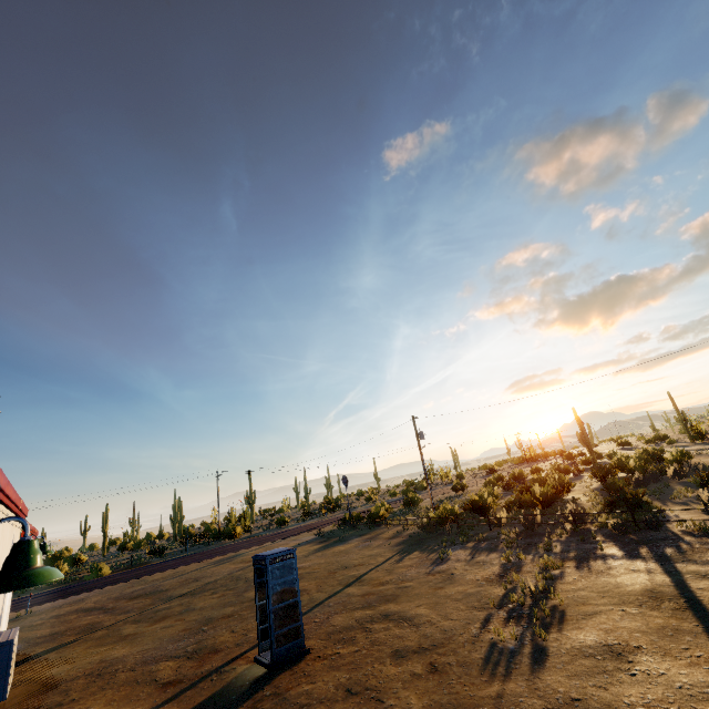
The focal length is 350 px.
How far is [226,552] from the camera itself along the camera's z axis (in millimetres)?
32062

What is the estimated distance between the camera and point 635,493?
62.6 ft

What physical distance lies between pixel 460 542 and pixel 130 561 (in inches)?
1533

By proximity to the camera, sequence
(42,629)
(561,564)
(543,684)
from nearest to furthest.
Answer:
(543,684) → (561,564) → (42,629)

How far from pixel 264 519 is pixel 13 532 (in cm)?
6632

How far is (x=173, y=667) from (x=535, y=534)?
17.3 meters

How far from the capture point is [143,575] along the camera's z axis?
27.6 m

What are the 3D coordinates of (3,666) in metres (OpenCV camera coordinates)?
(-3.75, 3.33, 3.79)

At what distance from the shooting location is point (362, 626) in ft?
37.1

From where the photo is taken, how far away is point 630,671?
679cm

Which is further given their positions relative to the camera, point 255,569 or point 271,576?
point 255,569

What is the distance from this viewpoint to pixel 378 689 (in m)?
7.72

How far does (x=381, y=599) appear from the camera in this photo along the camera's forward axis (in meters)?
13.4

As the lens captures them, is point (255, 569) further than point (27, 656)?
No

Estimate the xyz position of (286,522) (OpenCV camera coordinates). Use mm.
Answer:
(-9099, 22414, 47344)

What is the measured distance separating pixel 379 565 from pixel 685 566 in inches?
488

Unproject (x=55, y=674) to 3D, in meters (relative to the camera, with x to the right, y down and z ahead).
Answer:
(-10.20, 10.92, 12.12)

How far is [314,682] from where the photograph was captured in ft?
27.7

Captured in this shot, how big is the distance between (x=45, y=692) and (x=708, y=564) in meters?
20.8

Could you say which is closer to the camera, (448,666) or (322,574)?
(448,666)

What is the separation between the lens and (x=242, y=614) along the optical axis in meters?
14.8

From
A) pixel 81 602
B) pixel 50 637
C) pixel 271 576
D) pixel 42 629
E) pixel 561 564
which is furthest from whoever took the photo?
pixel 81 602

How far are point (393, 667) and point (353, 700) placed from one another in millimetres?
1401
